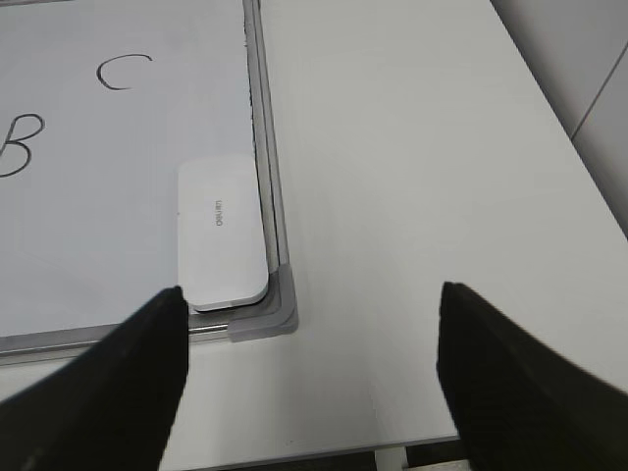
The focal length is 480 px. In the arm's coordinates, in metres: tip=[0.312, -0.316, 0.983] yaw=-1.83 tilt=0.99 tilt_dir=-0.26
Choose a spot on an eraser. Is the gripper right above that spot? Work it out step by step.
Eraser: pixel (221, 235)
Spot straight below the gripper: (303, 443)
Offset right in the picture ≈ -0.061 m
Offset up in the picture ≈ 0.141 m
Picture right, in the arm's axes = (cos(yaw), sin(yaw)) = (cos(-1.83), sin(-1.83)) = (-0.256, -0.967)
Picture up, in the arm's axes = (-sin(yaw), cos(yaw)) = (0.967, -0.256)
Move = offset right × picture right + offset up × picture up = -0.061 × (-0.256, -0.967) + 0.141 × (0.967, -0.256) = (0.152, 0.023) m
Target = tip + move = (0.312, -0.316) + (0.152, 0.023) = (0.464, -0.293) m
Distance to move = √(0.152² + 0.023²) = 0.154 m
Lined up (within 0.02 m)? 0.154 ≥ 0.02, so no
